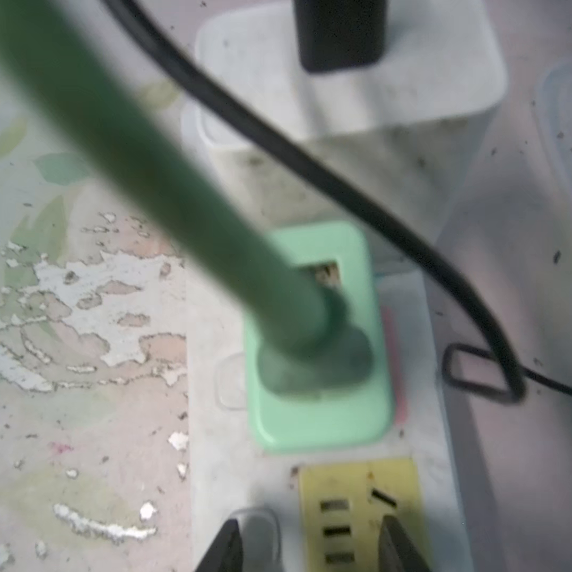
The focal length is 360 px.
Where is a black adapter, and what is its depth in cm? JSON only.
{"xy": [339, 33], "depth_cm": 5.9}
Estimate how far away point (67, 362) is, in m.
0.147
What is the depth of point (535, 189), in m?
0.150
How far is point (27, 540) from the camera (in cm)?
13.3
